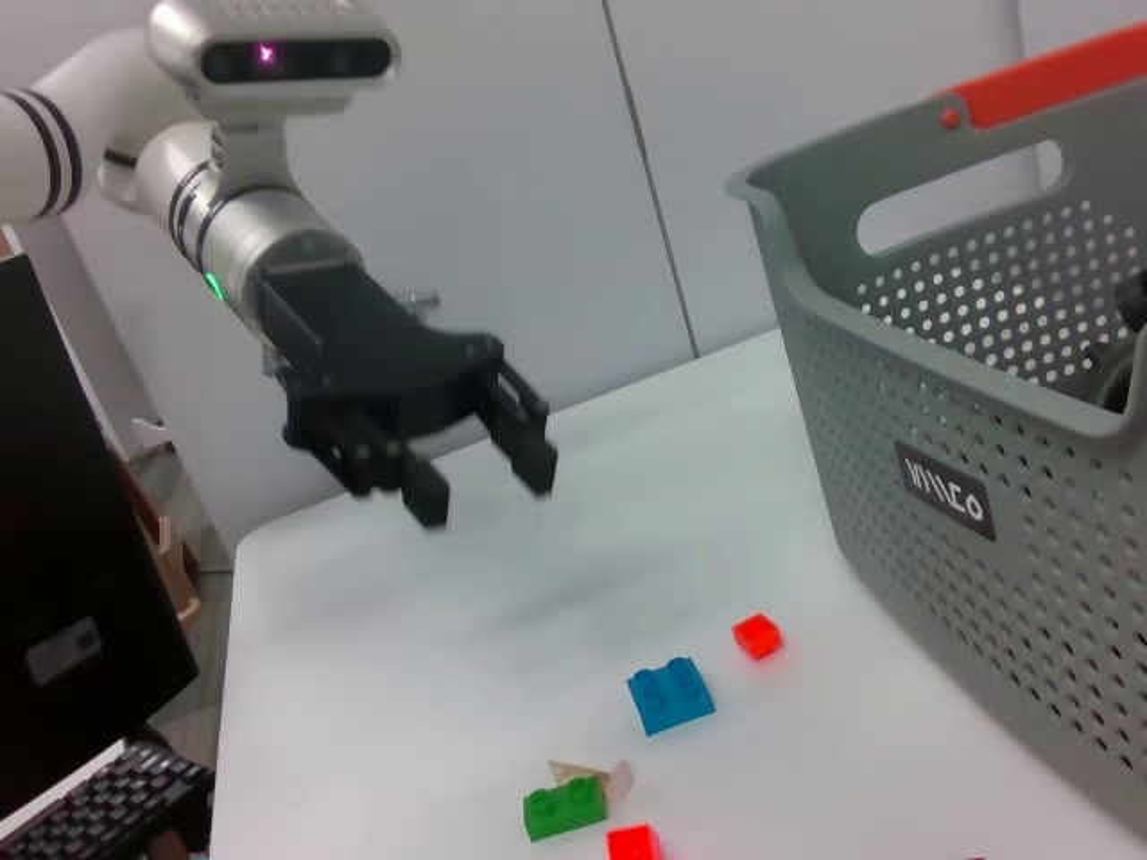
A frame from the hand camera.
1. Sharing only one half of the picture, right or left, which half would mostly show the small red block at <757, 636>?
right
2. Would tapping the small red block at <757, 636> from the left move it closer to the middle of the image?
no
